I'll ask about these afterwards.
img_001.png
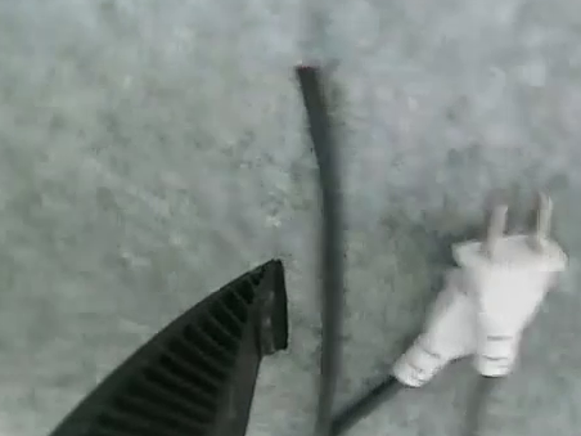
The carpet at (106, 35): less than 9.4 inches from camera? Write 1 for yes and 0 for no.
1
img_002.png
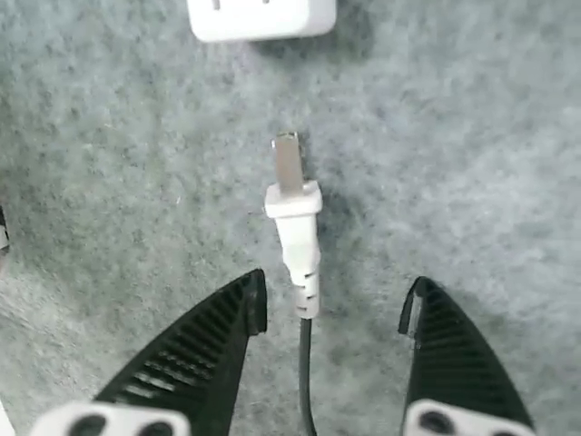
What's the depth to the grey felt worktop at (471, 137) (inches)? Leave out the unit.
3.8
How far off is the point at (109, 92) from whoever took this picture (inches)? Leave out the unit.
5.4
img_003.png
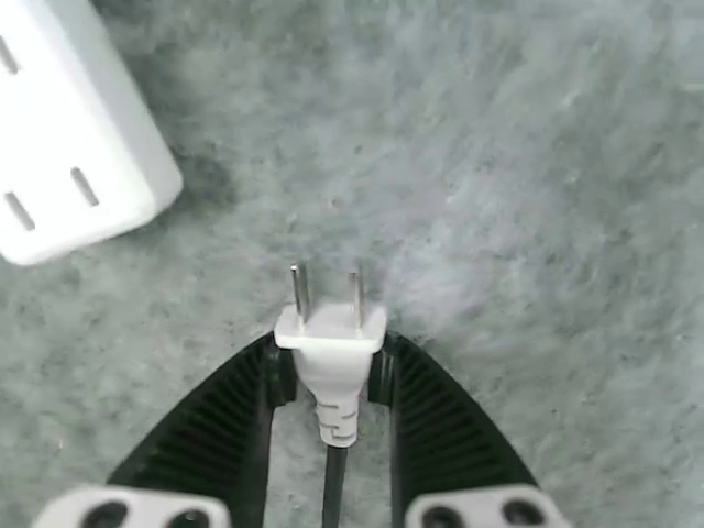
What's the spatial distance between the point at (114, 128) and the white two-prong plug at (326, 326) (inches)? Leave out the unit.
2.3
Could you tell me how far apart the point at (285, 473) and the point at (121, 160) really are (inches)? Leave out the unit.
3.6
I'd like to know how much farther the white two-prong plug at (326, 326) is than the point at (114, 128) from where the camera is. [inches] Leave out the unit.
1.1
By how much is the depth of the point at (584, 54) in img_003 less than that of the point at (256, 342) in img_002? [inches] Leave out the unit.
2.5
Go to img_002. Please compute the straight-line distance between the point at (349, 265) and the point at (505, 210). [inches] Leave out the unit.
1.8
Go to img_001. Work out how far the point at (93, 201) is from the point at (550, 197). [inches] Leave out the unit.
4.9
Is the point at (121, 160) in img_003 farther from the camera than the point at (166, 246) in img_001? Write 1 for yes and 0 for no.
0
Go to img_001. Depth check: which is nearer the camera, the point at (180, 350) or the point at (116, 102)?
point at (180, 350)
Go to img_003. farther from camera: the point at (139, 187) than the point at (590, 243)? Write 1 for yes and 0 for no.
0
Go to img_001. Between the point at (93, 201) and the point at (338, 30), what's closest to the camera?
point at (338, 30)
